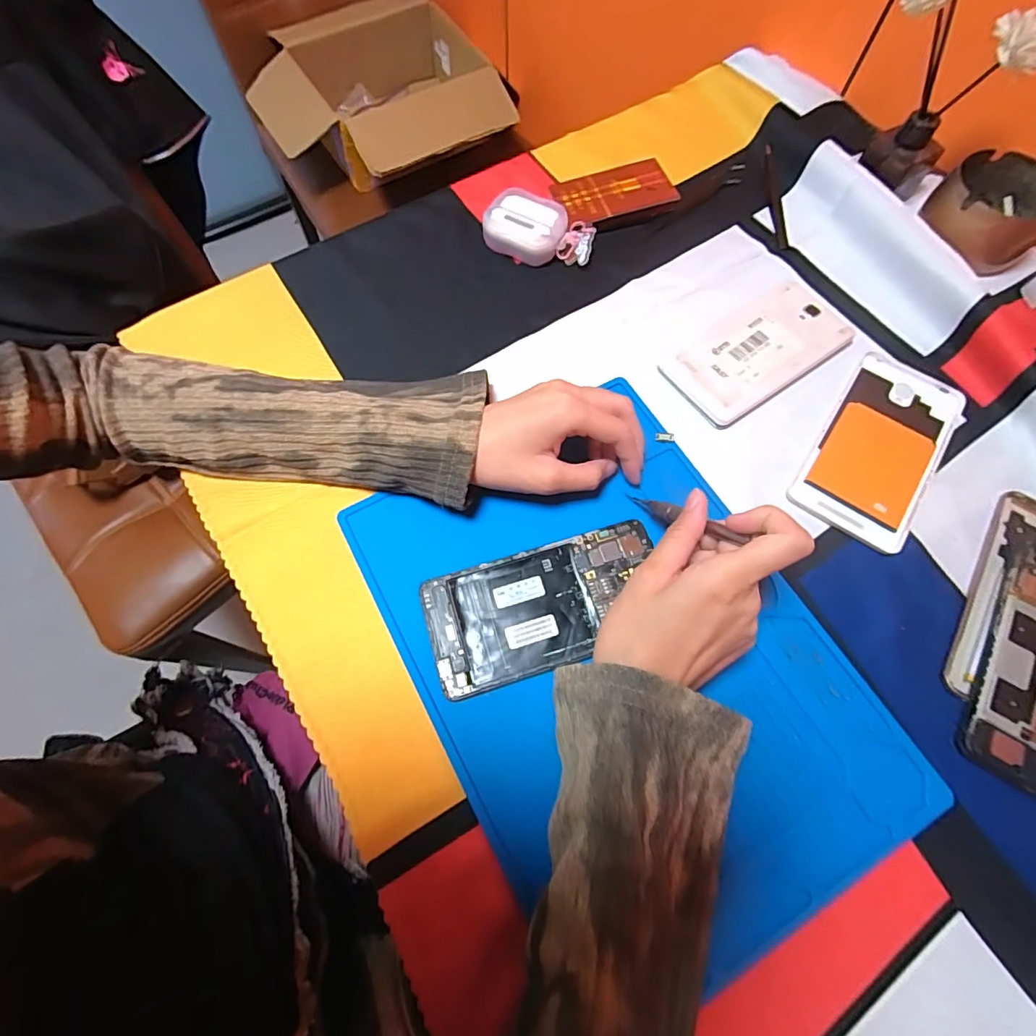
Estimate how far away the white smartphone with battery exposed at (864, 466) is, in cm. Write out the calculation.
Edge pixels: (923, 374), (839, 529)
Real span across the view ≈ 12.5 cm
Span in the image = sqrt((923 - 839)^2 + (529 - 374)^2) = 176 px
Focal length ≈ 500 px
Depth = focal length * real span / span in the image = 500 * 12.5 / 176 = 35.5 cm
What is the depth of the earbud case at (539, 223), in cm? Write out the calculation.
Edge pixels: (483, 214), (591, 251)
Real span across the view ≈ 9.6 cm
Span in the image = sqrt((591 - 483)^2 + (251 - 214)^2) = 114 px
Depth = focal length * real span / span in the image = 500 * 9.6 / 114 = 42.1 cm
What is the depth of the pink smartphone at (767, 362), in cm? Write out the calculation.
Edge pixels: (686, 398), (825, 305)
Real span across the view ≈ 12.8 cm
Span in the image = sqrt((825 - 686)^2 + (398 - 305)^2) = 167 px
Depth = focal length * real span / span in the image = 500 * 12.8 / 167 = 38.3 cm
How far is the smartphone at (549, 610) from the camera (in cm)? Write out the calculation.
Edge pixels: (423, 617), (651, 549)
Real span across the view ≈ 14.5 cm
Span in the image = sqrt((651 - 423)^2 + (617 - 549)^2) = 238 px
Depth = focal length * real span / span in the image = 500 * 14.5 / 238 = 30.5 cm
